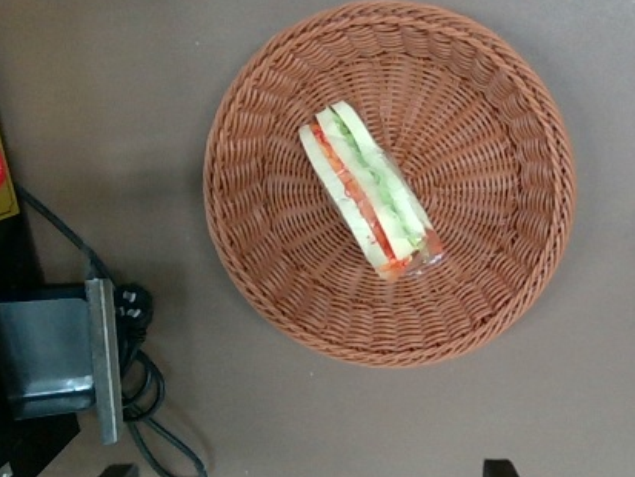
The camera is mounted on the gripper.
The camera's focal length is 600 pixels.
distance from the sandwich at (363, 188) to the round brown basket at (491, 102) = 134 millimetres.
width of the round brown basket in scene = 286 millimetres.
